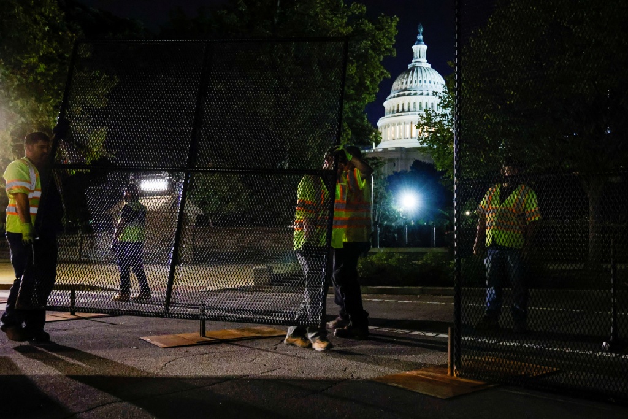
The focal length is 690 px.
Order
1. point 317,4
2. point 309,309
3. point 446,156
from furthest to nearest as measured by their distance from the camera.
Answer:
1. point 446,156
2. point 317,4
3. point 309,309

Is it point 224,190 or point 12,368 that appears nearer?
point 12,368

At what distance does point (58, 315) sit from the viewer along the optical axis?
848 cm

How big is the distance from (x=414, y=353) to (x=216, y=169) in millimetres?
2430

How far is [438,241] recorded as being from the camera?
57625 millimetres

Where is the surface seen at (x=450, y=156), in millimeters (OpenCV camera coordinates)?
(7090, -2772, 35812)

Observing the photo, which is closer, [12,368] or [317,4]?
[12,368]

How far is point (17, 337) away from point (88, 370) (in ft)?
4.93

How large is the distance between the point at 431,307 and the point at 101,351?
5451 mm

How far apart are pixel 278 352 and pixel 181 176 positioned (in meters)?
1.82

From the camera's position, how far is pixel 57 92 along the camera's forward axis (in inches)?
798

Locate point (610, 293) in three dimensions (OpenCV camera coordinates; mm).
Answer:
(2336, 662, 5430)

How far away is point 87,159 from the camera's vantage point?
6719 mm

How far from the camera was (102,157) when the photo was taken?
21.7ft

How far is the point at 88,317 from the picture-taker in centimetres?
838

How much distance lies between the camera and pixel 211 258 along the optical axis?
20.0 feet

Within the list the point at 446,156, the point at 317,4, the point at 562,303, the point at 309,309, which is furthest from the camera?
the point at 446,156

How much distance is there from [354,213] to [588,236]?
292 centimetres

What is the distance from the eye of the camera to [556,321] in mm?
4906

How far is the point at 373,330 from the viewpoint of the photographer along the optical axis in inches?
298

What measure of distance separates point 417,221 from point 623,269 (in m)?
57.7

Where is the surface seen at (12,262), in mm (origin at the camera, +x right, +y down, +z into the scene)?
(-2916, 516, 6668)
